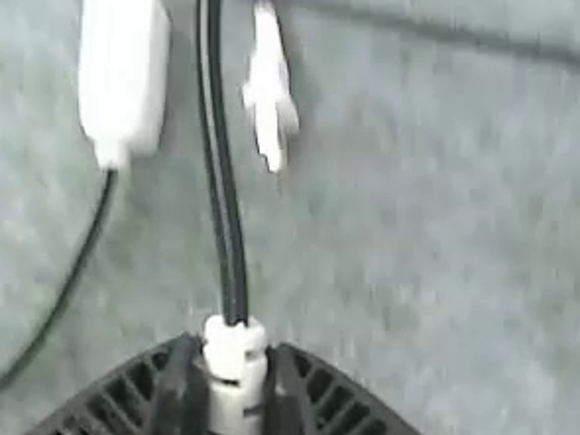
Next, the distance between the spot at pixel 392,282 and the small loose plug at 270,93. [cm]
My estimate is 7.2cm.
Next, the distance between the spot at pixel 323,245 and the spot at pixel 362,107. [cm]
My estimate is 4.9cm.
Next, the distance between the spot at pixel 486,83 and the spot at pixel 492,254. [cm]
My estimate is 5.8cm.
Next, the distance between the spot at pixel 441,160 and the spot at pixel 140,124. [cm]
My estimate is 9.9cm.
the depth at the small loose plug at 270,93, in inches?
Close to 11.1in.
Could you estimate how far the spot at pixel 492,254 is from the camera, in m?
The spot at pixel 492,254 sits about 0.287m away.
